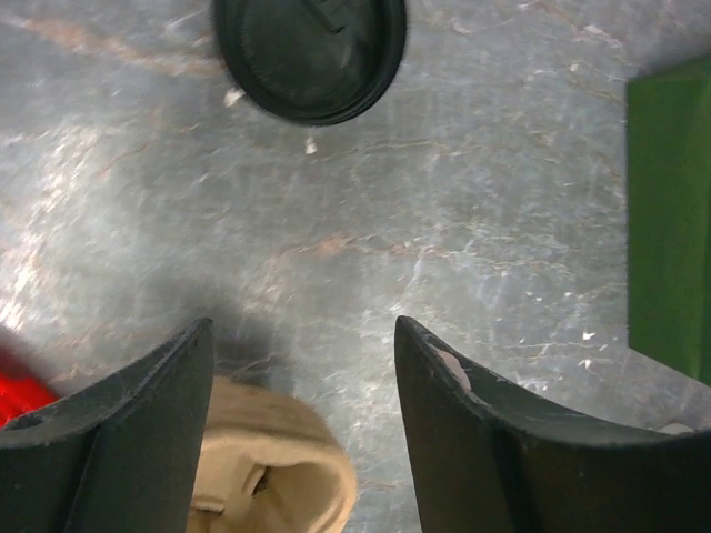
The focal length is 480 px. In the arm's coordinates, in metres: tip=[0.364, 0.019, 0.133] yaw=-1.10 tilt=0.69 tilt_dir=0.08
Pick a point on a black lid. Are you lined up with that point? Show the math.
Black lid: at (312, 50)
Going straight down, the gripper lands at: (235, 249)
Gap right in the picture ≈ 0.040 m
Gap up in the picture ≈ 0.101 m
Picture right, in the arm's axes = (cos(yaw), sin(yaw)) = (cos(-1.10), sin(-1.10)) = (0.454, -0.891)
Picture up, in the arm's axes = (-sin(yaw), cos(yaw)) = (0.891, 0.454)
Move = gap right × picture right + gap up × picture up = 0.040 × (0.454, -0.891) + 0.101 × (0.891, 0.454) = (0.108, 0.010) m
Goal = tip + move = (0.364, 0.019) + (0.108, 0.010) = (0.472, 0.029) m
Length of the move = √(0.108² + 0.010²) = 0.108 m
Lined up (within 0.02 m)? 0.108 ≥ 0.02, so no
